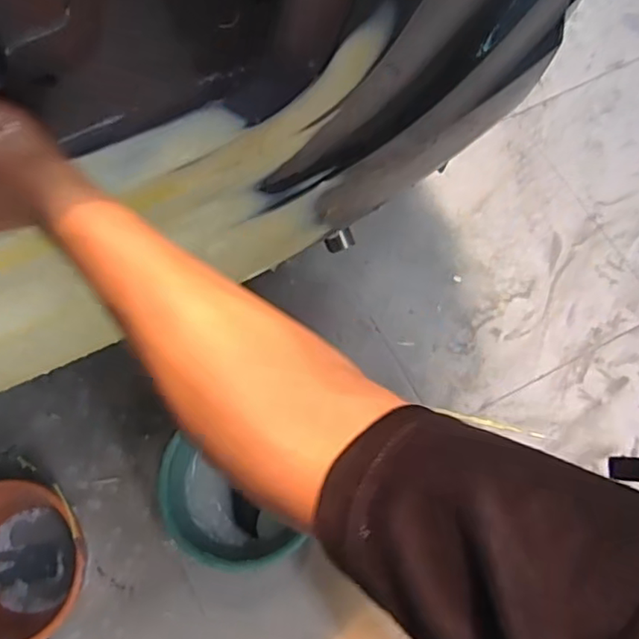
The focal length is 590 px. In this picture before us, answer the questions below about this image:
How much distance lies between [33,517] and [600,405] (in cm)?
119.7

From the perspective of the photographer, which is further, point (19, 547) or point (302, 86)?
point (19, 547)

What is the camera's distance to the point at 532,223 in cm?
148.5

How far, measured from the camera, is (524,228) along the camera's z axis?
1.472m

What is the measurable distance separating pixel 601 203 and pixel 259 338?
1.443 m

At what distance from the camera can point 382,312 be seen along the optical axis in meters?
1.367

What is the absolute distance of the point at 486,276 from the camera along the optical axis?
1.387 metres

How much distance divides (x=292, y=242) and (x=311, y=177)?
0.110 meters

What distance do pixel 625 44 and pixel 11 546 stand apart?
6.252ft

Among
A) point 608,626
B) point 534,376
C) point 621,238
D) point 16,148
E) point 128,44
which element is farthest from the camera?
point 621,238

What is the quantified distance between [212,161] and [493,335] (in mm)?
1036

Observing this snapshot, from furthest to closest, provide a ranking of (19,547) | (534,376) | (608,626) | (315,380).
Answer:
(534,376), (19,547), (315,380), (608,626)

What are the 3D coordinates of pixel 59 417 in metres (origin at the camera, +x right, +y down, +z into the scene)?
(-0.570, 0.214, 1.233)

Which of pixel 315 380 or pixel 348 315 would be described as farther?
pixel 348 315

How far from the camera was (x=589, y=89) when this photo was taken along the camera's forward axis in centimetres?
161.8

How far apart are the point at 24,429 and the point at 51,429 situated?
5.5 centimetres

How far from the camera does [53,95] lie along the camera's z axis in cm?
37.6

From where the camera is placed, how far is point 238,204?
0.528 m

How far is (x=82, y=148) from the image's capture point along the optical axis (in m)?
0.407

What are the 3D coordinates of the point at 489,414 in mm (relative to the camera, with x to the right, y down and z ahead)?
(356, 203, 1301)

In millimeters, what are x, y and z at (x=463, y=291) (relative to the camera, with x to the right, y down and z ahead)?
(321, -63, 1398)

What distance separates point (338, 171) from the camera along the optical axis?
577 mm

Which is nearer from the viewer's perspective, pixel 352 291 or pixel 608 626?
pixel 608 626
